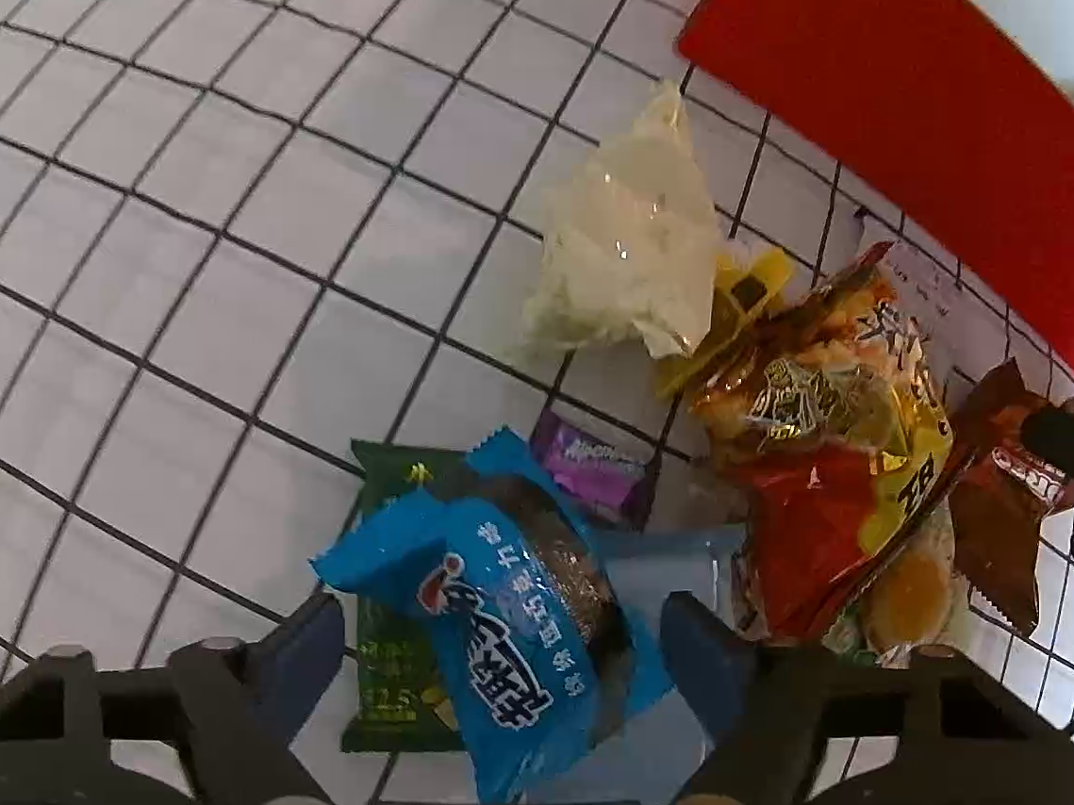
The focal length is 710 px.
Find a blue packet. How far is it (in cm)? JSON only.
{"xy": [487, 556], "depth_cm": 15.0}
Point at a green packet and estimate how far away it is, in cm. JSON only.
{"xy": [404, 705], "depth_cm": 18.2}
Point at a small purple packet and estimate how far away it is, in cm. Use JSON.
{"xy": [597, 475], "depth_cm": 21.4}
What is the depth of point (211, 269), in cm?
20.6
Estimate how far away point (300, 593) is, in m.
0.198
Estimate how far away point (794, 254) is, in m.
0.251
